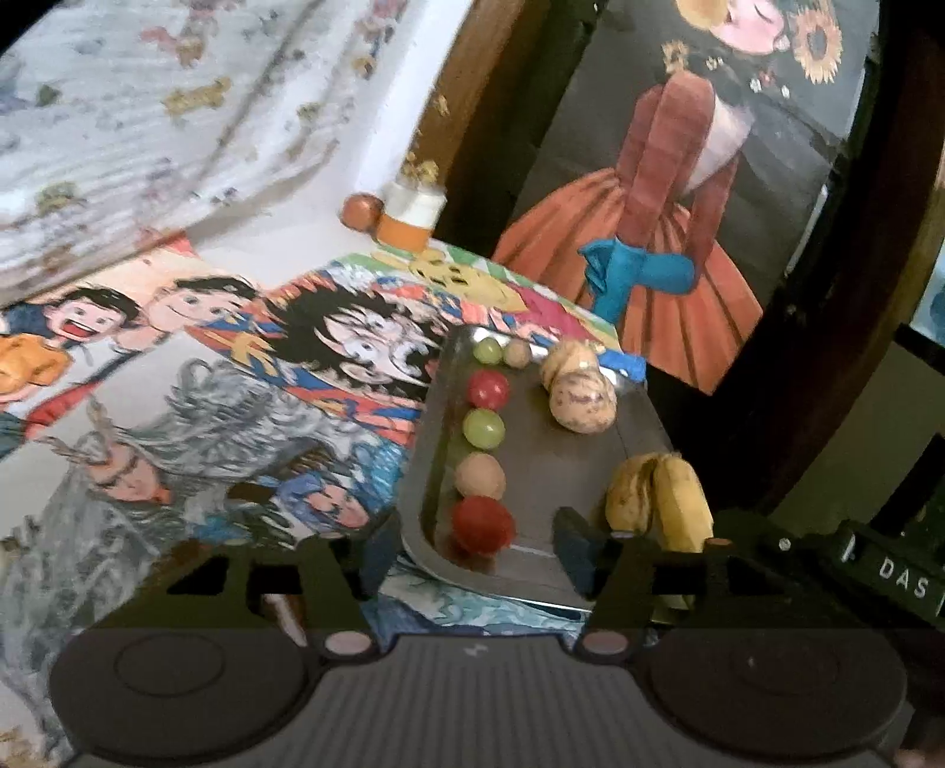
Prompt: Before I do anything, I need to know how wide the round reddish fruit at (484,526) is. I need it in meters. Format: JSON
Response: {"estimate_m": 0.030}

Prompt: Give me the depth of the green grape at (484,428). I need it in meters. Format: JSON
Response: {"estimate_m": 0.275}

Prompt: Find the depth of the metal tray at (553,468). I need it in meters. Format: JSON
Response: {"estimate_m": 0.294}

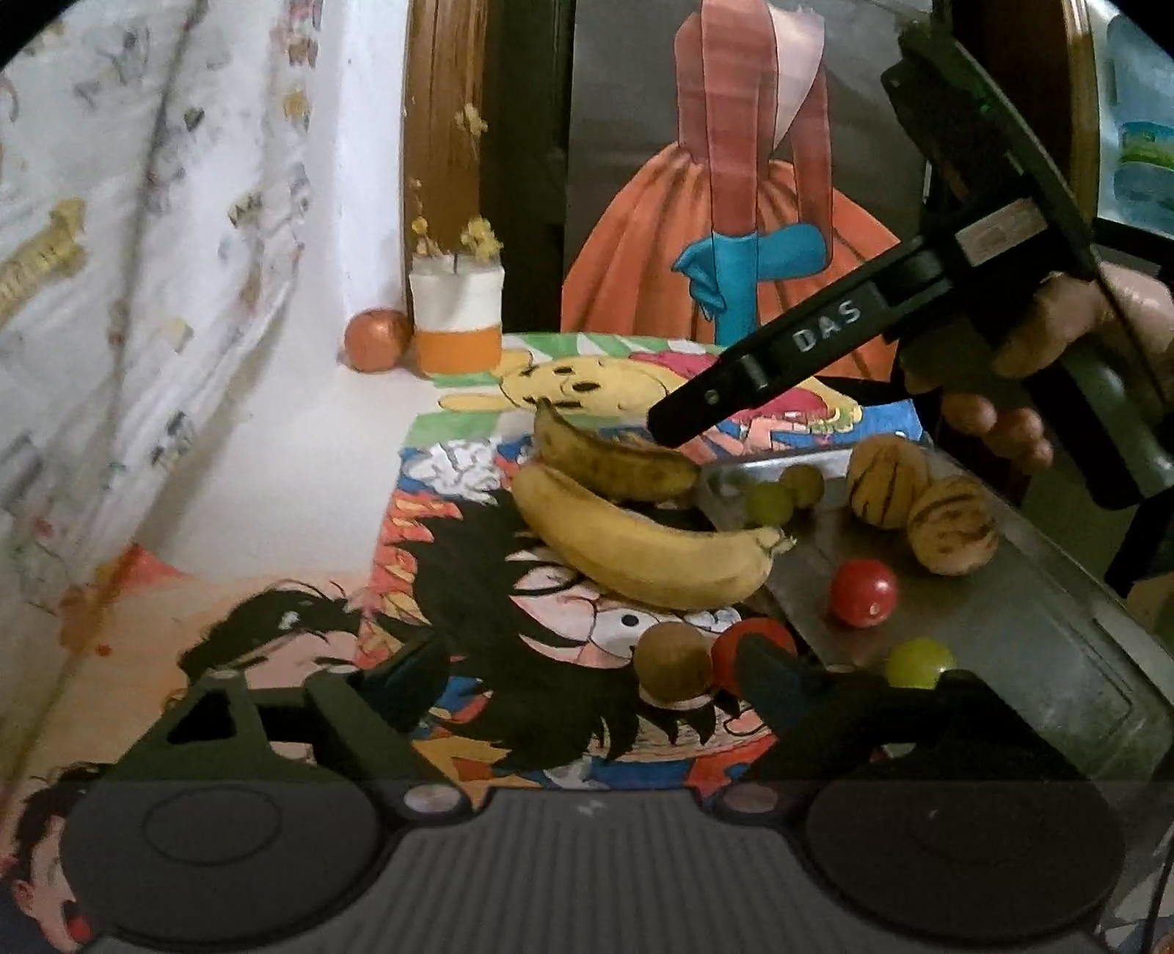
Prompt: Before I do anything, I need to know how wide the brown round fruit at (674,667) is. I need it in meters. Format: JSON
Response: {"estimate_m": 0.026}

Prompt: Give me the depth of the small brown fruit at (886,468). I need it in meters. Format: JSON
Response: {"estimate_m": 0.258}

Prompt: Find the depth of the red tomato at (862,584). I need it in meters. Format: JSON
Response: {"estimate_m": 0.203}

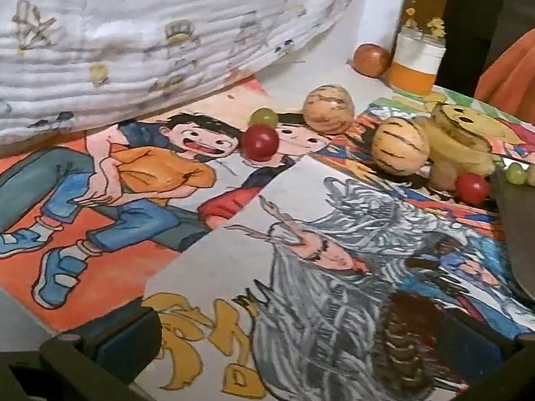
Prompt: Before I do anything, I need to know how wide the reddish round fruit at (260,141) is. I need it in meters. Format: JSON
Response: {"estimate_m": 0.030}

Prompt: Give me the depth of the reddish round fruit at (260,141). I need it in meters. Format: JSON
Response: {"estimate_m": 0.337}

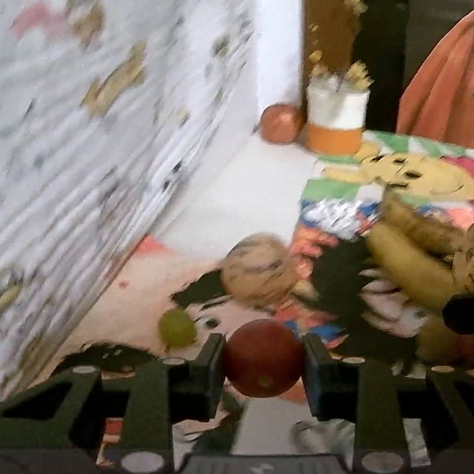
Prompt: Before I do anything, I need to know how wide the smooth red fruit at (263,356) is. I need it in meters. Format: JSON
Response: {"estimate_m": 0.027}

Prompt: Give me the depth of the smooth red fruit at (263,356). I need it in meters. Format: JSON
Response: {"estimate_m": 0.130}

